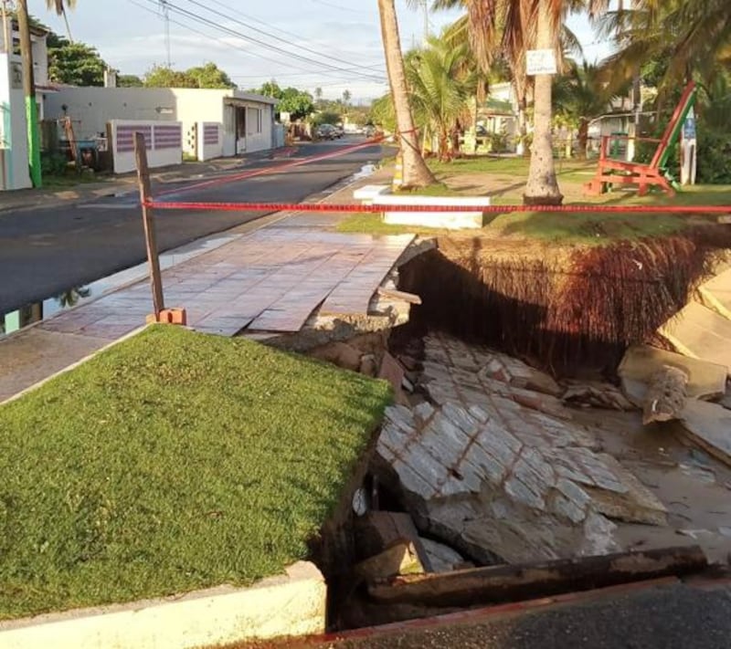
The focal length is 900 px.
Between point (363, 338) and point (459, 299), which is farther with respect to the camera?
point (459, 299)

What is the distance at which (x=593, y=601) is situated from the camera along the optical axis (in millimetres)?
3734

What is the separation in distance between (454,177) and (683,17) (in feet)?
22.9

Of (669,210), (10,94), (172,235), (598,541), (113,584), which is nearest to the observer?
(113,584)

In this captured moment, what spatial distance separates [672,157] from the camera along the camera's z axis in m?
21.4

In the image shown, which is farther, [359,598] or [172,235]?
[172,235]

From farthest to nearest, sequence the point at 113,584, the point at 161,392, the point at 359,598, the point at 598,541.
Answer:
1. the point at 598,541
2. the point at 161,392
3. the point at 359,598
4. the point at 113,584

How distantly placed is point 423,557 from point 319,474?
810mm

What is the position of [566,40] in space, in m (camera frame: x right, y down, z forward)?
(7.83, -11.09, 35.03)

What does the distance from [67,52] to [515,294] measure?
52.0m

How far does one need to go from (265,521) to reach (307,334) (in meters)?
3.38

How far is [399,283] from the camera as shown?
10.3 metres

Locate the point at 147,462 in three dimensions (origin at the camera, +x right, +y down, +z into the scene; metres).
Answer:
(-0.95, 0.60, 3.90)

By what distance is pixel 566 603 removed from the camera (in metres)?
3.70

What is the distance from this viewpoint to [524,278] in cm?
1142

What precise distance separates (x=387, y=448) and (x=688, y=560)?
212cm

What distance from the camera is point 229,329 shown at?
672 centimetres

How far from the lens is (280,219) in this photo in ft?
51.7

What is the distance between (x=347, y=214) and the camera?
15680 millimetres

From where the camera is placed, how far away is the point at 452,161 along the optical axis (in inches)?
1350

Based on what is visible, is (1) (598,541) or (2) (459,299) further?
(2) (459,299)

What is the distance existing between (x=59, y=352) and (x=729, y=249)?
33.6ft

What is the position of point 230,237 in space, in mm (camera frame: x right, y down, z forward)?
(-2047, -1318, 13625)
